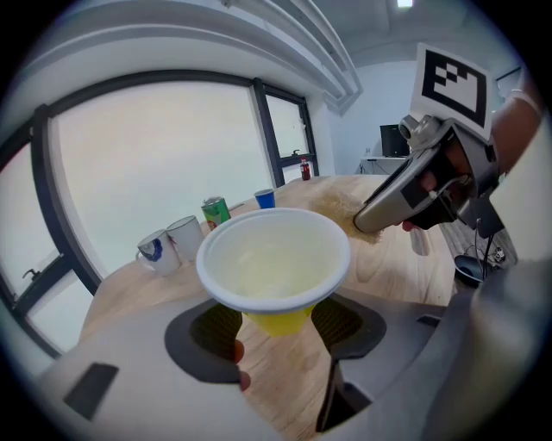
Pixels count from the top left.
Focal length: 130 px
Question: I'm wondering how far the spot at pixel (367, 118) is from the yellow cup seen at (274, 268). (Unit: cm) Leave out the unit.
Answer: 307.9

